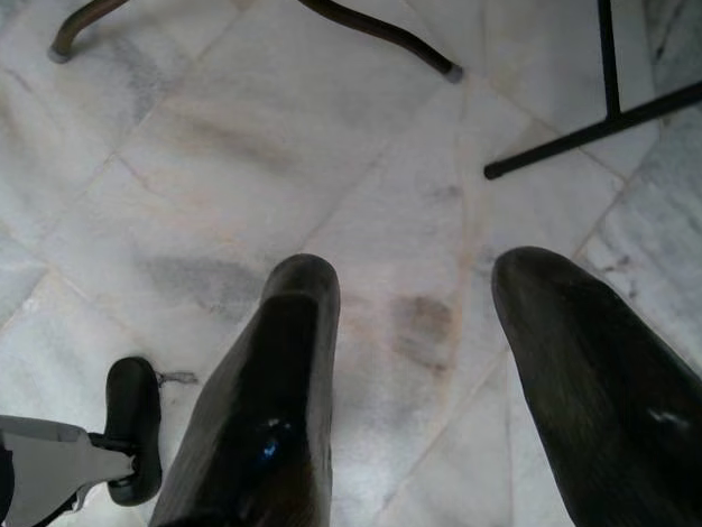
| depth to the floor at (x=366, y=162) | 68 centimetres |
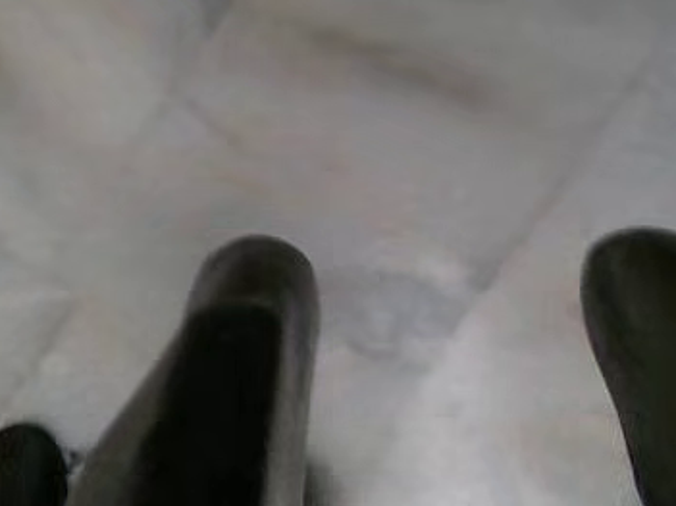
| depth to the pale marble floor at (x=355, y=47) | 68 centimetres |
